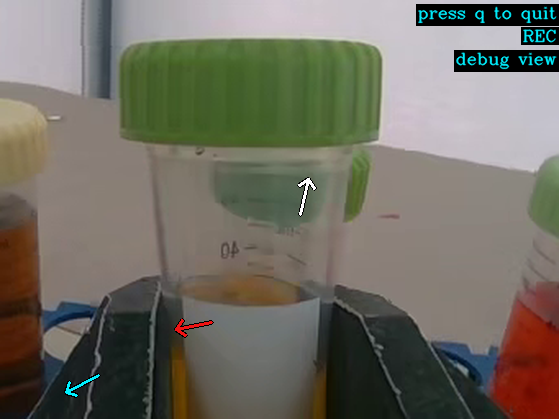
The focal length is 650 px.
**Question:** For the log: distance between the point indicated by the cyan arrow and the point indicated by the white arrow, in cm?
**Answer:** 3.5 centimetres

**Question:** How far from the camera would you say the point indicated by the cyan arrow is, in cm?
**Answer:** 6.4 centimetres

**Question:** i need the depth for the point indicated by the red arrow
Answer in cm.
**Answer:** 8.2 centimetres

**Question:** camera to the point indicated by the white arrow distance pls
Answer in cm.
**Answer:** 7.5 centimetres

